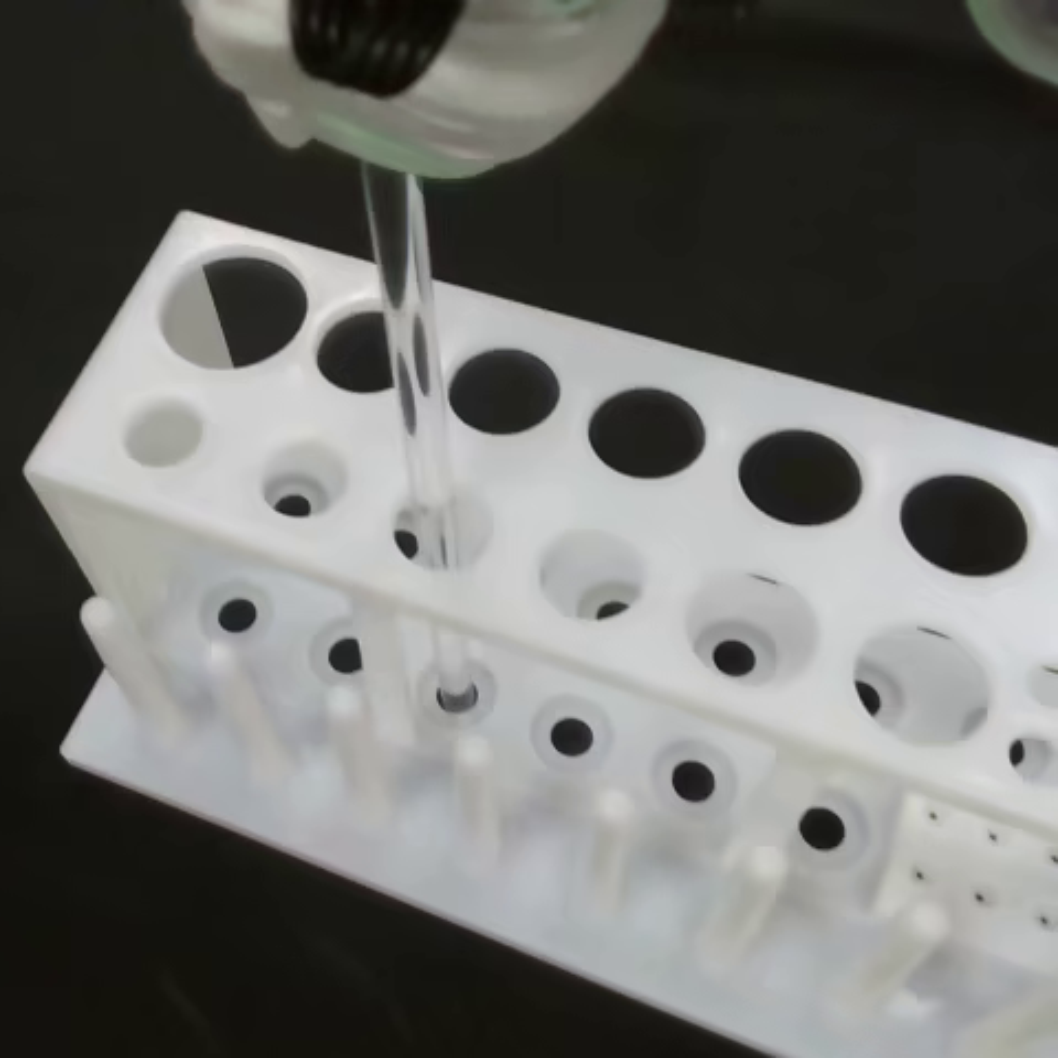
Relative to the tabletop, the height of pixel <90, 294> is 0.0 centimeters.
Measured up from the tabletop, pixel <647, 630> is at 9.1 centimeters.
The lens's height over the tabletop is 31.0 centimeters.
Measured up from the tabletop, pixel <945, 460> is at 9.1 centimeters.
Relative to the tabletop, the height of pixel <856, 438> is 9.1 centimeters.
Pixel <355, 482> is 9.1 centimeters above the tabletop.
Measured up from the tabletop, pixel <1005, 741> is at 9.1 centimeters.
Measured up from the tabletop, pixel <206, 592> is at 0.0 centimeters.
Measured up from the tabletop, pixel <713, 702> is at 9.2 centimeters.
